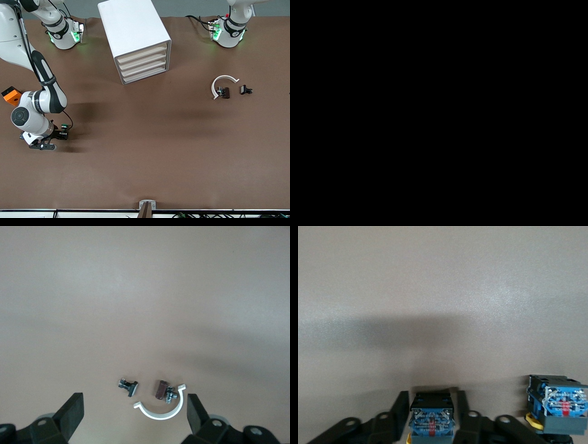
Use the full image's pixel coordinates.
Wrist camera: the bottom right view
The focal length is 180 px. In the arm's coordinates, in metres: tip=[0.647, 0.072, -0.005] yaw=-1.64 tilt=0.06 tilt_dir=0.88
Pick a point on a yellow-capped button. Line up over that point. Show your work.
Yellow-capped button: pixel (558, 405)
Spot straight below the gripper: (432, 399)
Gap right in the image ≈ 0.099 m
Gap up in the image ≈ 0.009 m, after correcting for the viewing angle (in raw pixels, the point is below the landing spot)
Image right, in the arm's axes = (cos(yaw), sin(yaw)) = (cos(-1.64), sin(-1.64)) = (-0.069, -0.998)
Image up, in the arm's axes = (-sin(yaw), cos(yaw)) = (0.998, -0.069)
Move = gap right × image right + gap up × image up = 0.099 × (-0.069, -0.998) + 0.009 × (0.998, -0.069) = (0.002, -0.099) m
Target = tip + move = (0.647, 0.072) + (0.002, -0.099) = (0.649, -0.027) m
Distance to move = √(0.002² + (-0.099)²) = 0.099 m
Lined up to begin with (within 0.02 m)? 0.099 ≥ 0.02, so no
